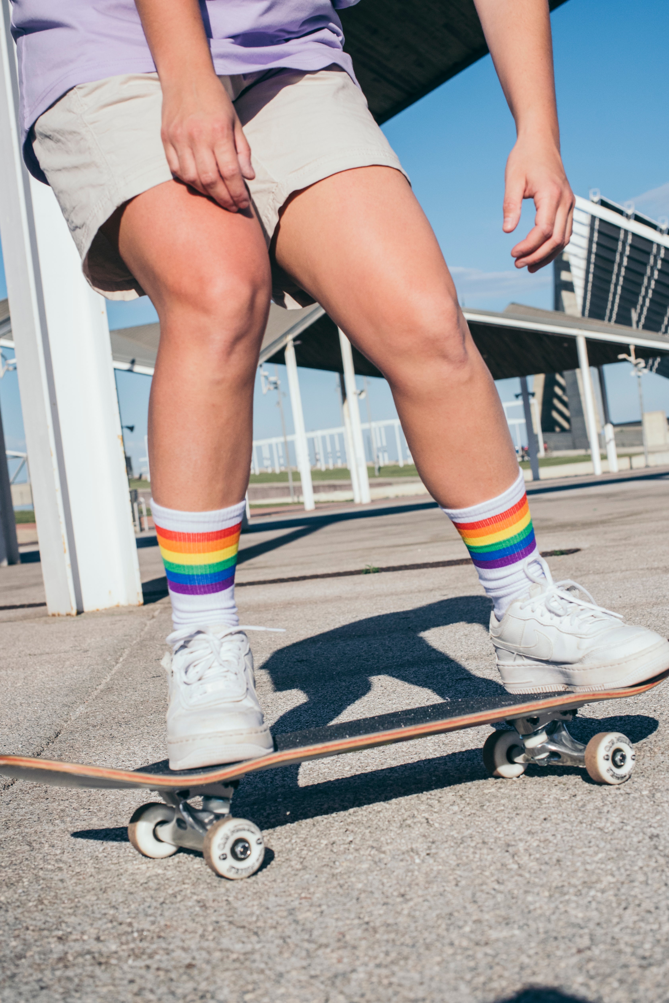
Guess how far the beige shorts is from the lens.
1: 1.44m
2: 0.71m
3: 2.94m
1
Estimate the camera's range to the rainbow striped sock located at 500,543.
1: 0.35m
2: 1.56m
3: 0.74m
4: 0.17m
2
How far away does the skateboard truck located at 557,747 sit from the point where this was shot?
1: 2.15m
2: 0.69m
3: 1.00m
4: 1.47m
4
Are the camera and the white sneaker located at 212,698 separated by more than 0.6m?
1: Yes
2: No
1
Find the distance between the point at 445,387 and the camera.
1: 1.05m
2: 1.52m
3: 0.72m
2
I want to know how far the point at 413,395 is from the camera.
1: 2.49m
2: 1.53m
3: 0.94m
2
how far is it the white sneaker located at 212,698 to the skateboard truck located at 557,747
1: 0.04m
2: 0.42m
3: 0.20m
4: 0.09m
2
